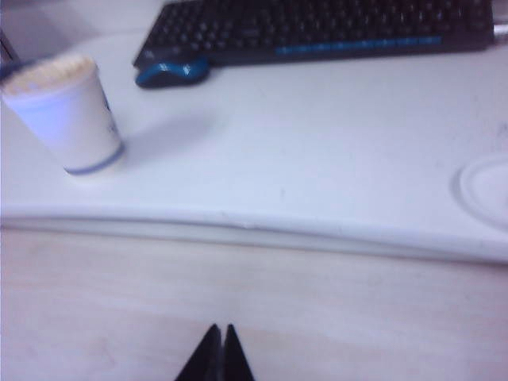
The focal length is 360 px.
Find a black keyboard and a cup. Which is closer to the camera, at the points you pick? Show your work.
Black keyboard: at (317, 27), depth ≈ 43.3 cm
Cup: at (67, 119), depth ≈ 27.8 cm
Comparison: 27.8 < 43.3
Closer: cup
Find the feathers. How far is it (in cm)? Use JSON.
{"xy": [50, 73], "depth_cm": 30.3}
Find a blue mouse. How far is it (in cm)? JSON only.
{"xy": [171, 71], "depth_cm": 43.1}
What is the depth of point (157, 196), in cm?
29.8
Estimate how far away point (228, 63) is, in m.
0.462
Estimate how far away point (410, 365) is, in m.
0.228
